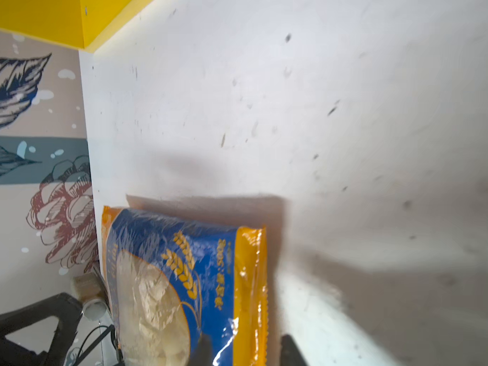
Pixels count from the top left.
What distance along the pointing axis separates the jaws from the bag @ (184,271)? Roughly is fine. Say it as you would aloud.

Fifty-three millimetres

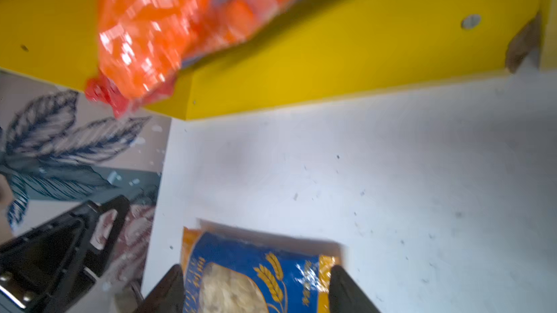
What distance along the pointing axis separates the jaws from the orange bag @ (185,3)? Roughly is fine. Say it as you would aloud.

Ninety-seven millimetres

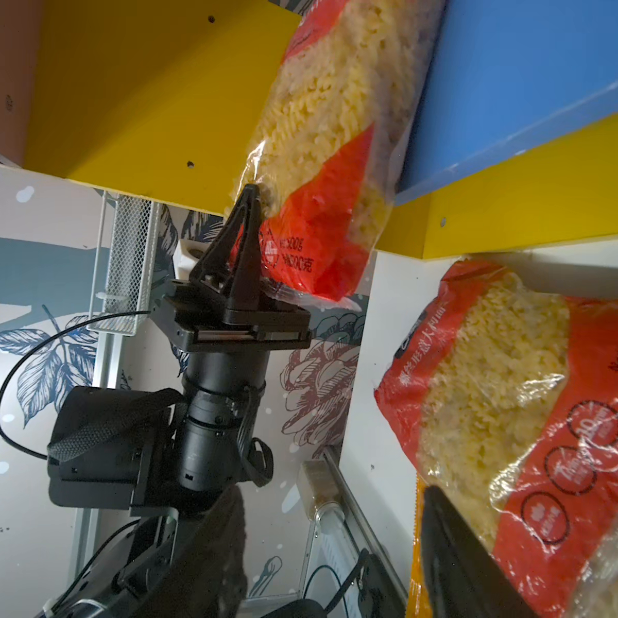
What distance along the pointing axis separates the jaws from the bag @ (332,130)? Roughly is fine. Say it as you would aloud.

One hundred thirty-one millimetres

